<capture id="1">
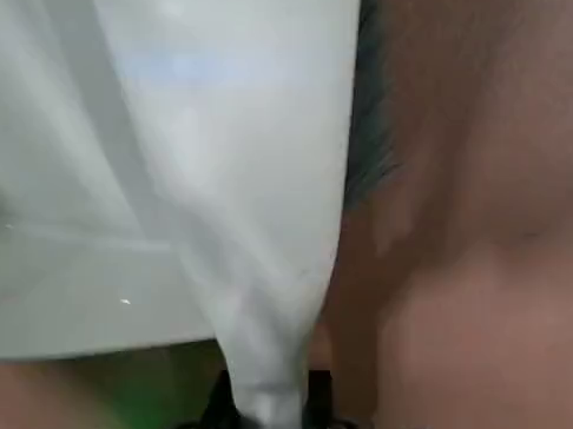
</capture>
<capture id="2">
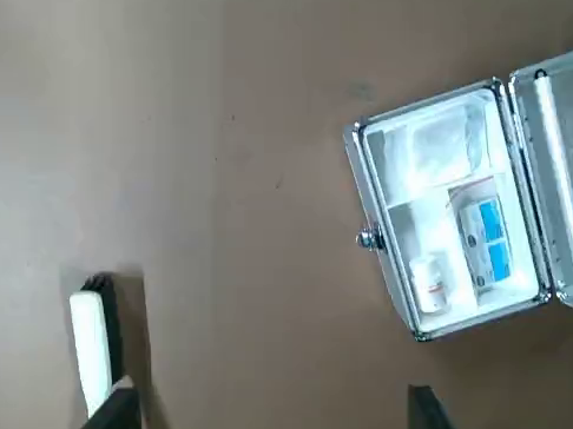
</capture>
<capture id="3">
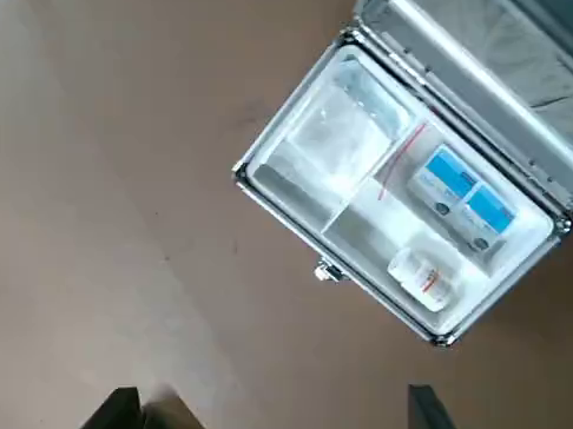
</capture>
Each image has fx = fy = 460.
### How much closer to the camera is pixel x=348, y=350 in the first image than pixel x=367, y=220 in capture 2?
411 mm.

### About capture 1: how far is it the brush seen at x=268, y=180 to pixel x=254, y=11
45 mm.

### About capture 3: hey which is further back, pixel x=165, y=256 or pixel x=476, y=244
Pixel x=165, y=256.

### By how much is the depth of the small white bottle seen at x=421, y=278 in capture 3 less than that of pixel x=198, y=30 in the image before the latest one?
157 mm.

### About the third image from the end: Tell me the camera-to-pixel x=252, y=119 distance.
122 mm.

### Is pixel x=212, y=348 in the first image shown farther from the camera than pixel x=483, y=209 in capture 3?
Nope.

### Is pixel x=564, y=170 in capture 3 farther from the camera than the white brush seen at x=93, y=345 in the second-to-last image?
Nope.

